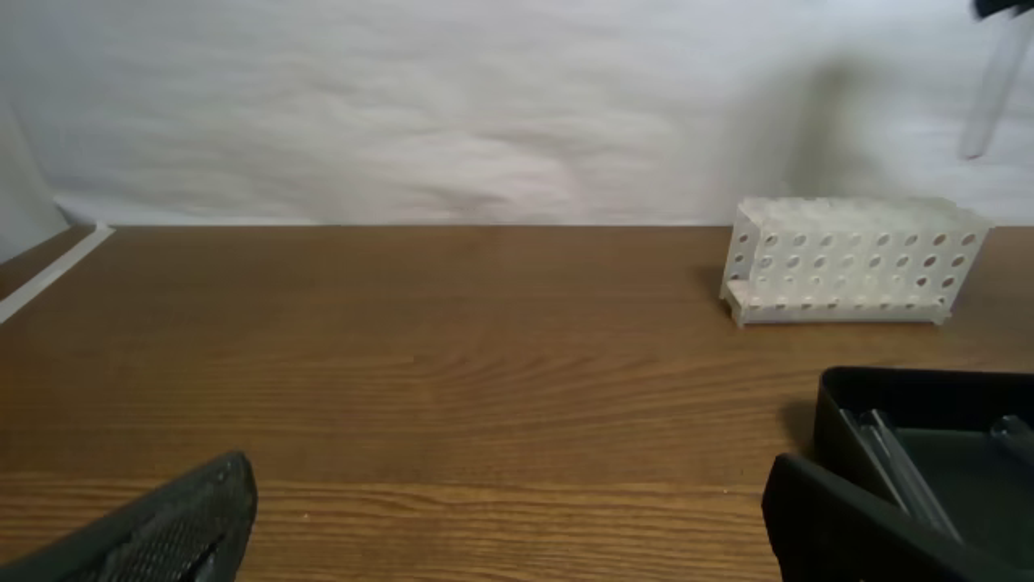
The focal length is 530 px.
estimated width of the rack: 0.103 m.
